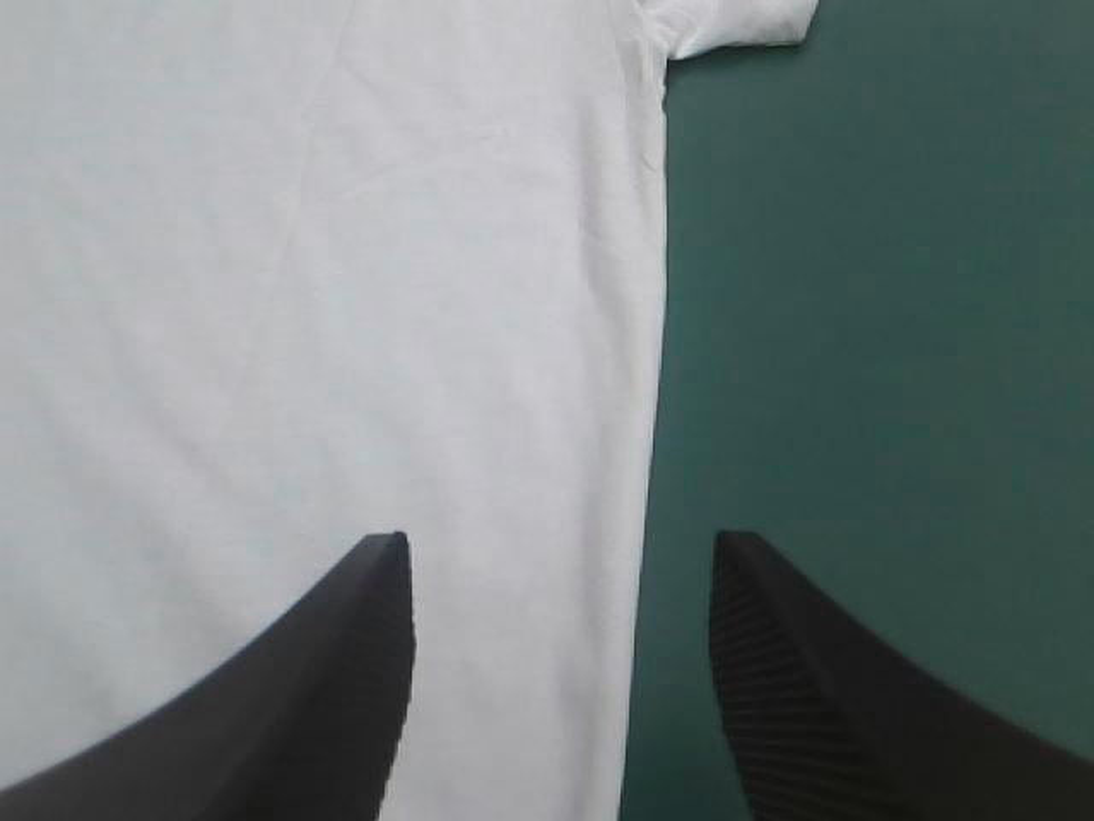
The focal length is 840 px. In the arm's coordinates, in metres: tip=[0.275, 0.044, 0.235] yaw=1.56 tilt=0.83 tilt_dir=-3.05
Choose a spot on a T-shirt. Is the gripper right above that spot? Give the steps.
T-shirt: pixel (310, 291)
Where the gripper would land: (596, 698)
Offset right in the picture ~ -0.112 m
Offset up in the picture ~ 0.149 m
Picture right, in the arm's axes = (cos(yaw), sin(yaw)) = (cos(1.56), sin(1.56)) = (0.011, 1.000)
Picture up, in the arm's axes = (-sin(yaw), cos(yaw)) = (-1.000, 0.011)
Move = offset right * picture right + offset up * picture up = -0.112 * (0.011, 1.000) + 0.149 * (-1.000, 0.011) = (-0.150, -0.110) m
Target = tip + move = (0.275, 0.044) + (-0.150, -0.110) = (0.125, -0.066) m
Length of the move = sqrt((-0.150)**2 + (-0.110)**2) = 0.186 m
Lined up (within 0.02 m)? 0.186 >= 0.02, so no
